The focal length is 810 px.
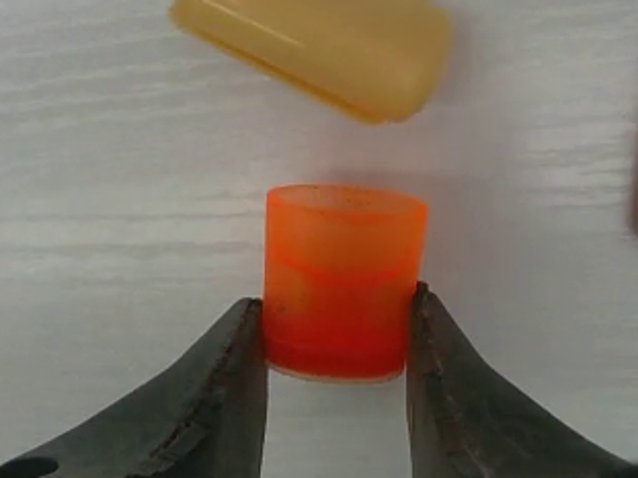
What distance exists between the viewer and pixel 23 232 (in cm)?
16.4

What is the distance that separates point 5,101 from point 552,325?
11.3 centimetres

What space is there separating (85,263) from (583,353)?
100 mm

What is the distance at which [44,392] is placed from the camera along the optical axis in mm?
177

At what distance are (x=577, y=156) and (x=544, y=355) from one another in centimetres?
4.0

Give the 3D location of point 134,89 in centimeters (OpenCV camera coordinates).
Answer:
(-3.4, -2.8, 15.0)

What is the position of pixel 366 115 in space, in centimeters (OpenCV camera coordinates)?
(0.8, -2.0, 13.3)

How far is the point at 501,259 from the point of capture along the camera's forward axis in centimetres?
15.2

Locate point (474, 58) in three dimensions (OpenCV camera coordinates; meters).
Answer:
(0.027, -0.032, 0.140)

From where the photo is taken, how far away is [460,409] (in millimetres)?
92

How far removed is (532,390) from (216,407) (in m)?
0.087

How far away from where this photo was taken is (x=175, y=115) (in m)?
0.151

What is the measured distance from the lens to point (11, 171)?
160 millimetres

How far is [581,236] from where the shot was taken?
148 mm

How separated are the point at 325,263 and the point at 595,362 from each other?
0.062 meters

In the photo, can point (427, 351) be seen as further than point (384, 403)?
No

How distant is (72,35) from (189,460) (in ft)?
0.315

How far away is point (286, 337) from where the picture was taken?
0.450ft

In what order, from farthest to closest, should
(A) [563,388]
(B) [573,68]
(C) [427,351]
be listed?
(A) [563,388] → (B) [573,68] → (C) [427,351]

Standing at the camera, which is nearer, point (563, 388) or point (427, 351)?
point (427, 351)

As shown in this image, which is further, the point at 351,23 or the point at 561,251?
the point at 561,251

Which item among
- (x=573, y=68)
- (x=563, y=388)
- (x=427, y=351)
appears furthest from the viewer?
(x=563, y=388)

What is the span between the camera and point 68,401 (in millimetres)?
177
